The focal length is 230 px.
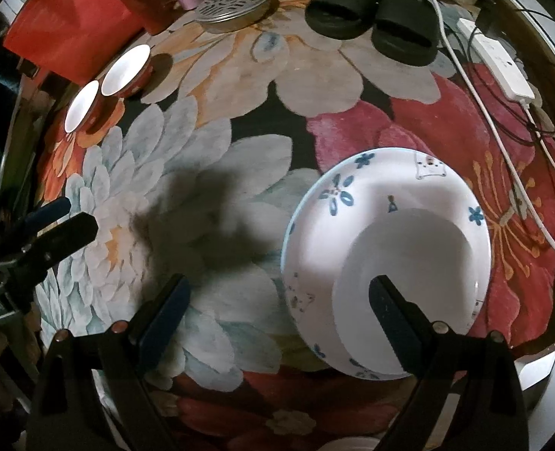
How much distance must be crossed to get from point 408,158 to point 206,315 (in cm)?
25.1

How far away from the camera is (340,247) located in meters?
0.186

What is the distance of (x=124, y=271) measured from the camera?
10.41 inches

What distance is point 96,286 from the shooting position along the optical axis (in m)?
0.273

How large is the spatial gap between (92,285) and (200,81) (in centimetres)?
35.4

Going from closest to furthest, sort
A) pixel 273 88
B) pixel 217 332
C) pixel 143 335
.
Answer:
pixel 143 335
pixel 217 332
pixel 273 88

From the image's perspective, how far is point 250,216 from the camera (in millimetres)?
241

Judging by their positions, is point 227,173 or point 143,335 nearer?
point 143,335

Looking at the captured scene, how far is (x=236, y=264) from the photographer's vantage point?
23.8 centimetres

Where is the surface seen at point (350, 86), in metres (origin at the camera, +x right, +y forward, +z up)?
(0.089, 0.237, 0.167)

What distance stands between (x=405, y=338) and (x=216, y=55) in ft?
1.289

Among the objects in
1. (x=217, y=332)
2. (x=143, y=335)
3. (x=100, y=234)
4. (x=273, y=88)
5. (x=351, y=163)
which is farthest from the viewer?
(x=100, y=234)

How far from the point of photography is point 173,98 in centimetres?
28.3

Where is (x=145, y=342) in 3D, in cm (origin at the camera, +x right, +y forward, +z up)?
(-4.8, 6.7, -4.3)

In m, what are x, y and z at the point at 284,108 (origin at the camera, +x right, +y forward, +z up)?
(0.009, 0.248, 0.136)

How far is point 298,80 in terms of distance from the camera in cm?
24.9

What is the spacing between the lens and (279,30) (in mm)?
266

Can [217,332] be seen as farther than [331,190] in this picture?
Yes

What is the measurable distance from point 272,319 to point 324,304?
7.1 centimetres

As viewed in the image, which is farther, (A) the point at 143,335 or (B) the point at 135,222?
(B) the point at 135,222

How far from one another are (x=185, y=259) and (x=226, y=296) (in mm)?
64

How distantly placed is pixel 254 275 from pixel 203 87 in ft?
0.847

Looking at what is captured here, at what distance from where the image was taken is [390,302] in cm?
9.1
